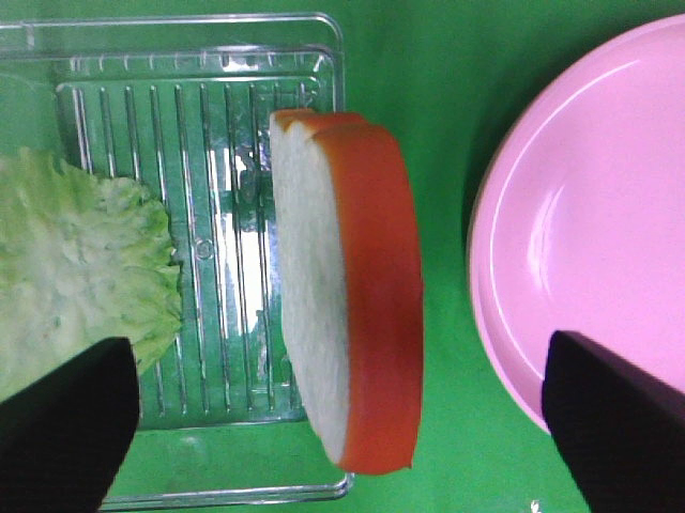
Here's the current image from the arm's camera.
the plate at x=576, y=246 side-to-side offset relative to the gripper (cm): right: 11.7
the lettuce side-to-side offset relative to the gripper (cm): left: 11.0
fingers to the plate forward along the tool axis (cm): 13.6
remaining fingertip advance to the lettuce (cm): 11.5
